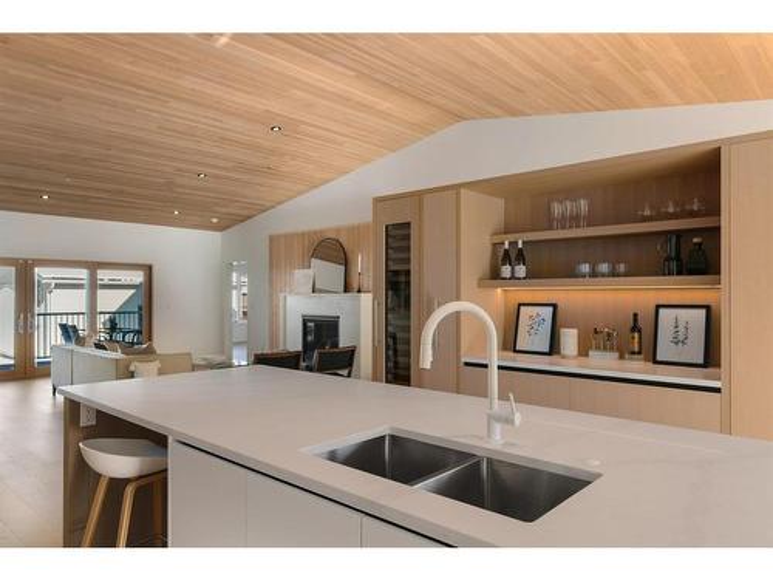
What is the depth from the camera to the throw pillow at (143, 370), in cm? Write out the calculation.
Edges: (129, 369), (160, 368)
Real span parallel to the image plane ≈ 28.4 cm
Apparent span = √((160 - 129)² + (369 - 368)²) = 31 px
Focal length ≈ 530 px
Distance from the camera = focal length × real span / apparent span = 530 × 28.4 / 31 = 485.5 cm
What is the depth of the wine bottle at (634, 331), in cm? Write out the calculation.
Edges: (635, 311), (635, 356)
Real span parallel to the image plane ≈ 28.9 cm
Apparent span = 356 - 311 = 45 px
Distance from the camera = focal length × real span / apparent span = 530 × 28.9 / 45 = 340.4 cm
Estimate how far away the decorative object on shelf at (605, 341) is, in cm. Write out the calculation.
Edges: (603, 326), (603, 359)
Real span parallel to the image plane ≈ 22.2 cm
Apparent span = 359 - 326 = 33 px
Distance from the camera = focal length × real span / apparent span = 530 × 22.2 / 33 = 356.5 cm
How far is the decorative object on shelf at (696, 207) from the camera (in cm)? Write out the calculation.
Edges: (684, 207), (705, 207)
Real span parallel to the image plane ≈ 13.1 cm
Apparent span = 705 - 684 = 21 px
Distance from the camera = focal length × real span / apparent span = 530 × 13.1 / 21 = 330.6 cm
